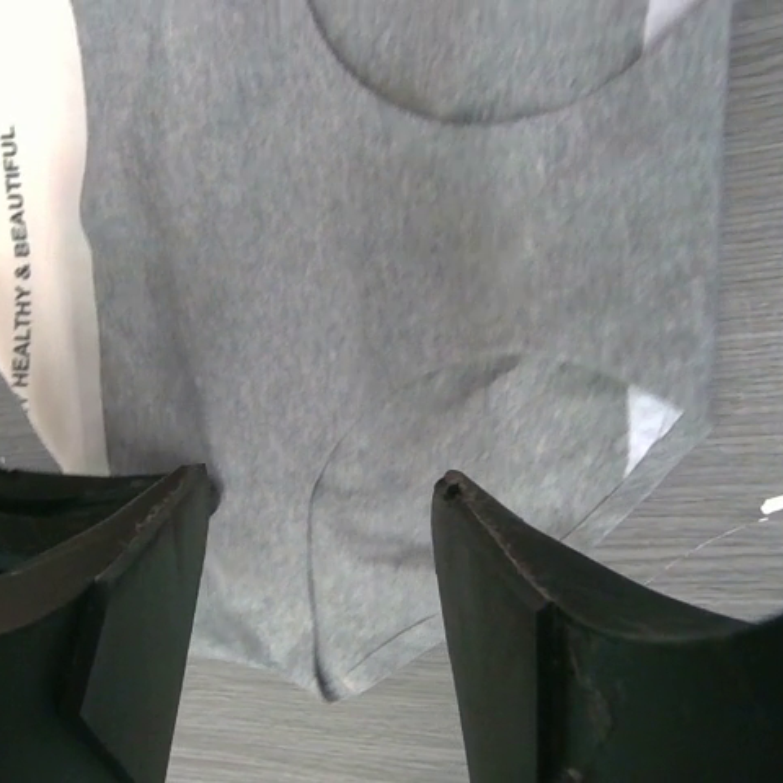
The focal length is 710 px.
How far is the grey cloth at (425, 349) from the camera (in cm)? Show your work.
Physical size ≈ 21.7 cm
Edge pixels: (103, 349), (710, 349)
Apparent size = 710 - 103 = 607 px
Distance = focal length * physical size / apparent size = 710 * 21.7 / 607 = 25.4 cm
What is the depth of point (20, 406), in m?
0.306
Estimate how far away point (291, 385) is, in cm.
26.0
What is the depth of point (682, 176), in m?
0.202
